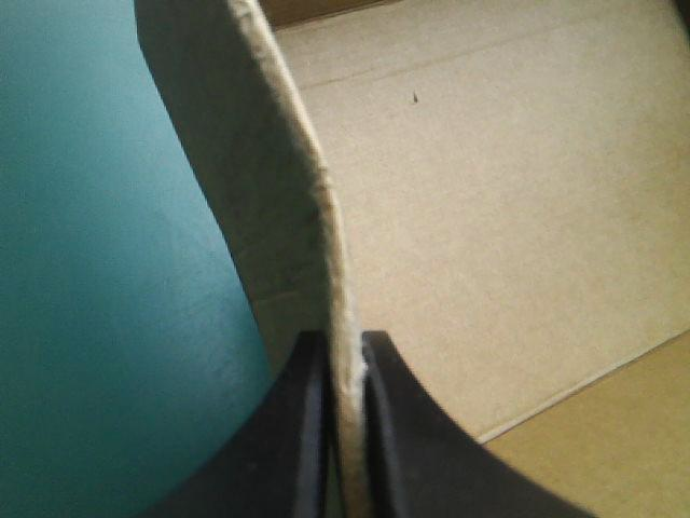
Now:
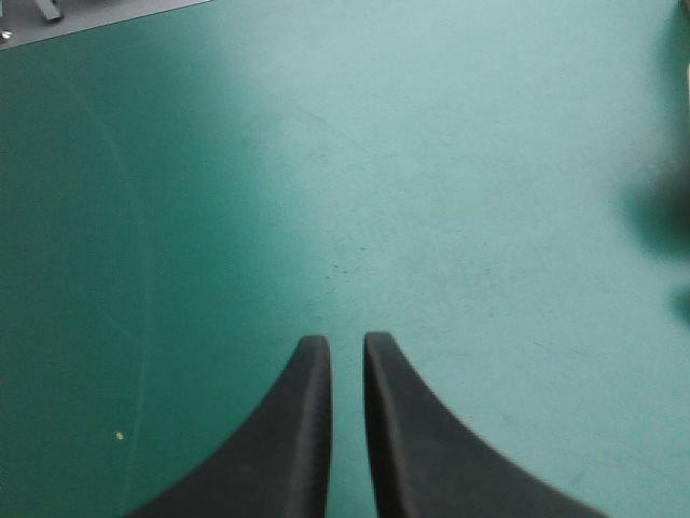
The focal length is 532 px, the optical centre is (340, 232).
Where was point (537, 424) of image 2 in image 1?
out of view
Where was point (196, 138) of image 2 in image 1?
out of view
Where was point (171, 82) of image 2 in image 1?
out of view
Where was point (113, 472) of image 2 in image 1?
out of view
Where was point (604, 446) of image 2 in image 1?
out of view
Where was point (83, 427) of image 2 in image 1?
out of view
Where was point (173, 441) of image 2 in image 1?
out of view
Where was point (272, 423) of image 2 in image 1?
on the gripper
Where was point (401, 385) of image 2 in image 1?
on the gripper
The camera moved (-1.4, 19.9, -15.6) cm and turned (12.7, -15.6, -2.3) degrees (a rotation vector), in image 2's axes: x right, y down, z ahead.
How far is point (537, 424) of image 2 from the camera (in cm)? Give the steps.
Same point in image 1: out of view, so can't triangulate
Depth ≈ 38.6 cm
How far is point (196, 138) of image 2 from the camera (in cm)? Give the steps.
Same point in image 1: out of view, so can't triangulate
Depth ≈ 56.0 cm
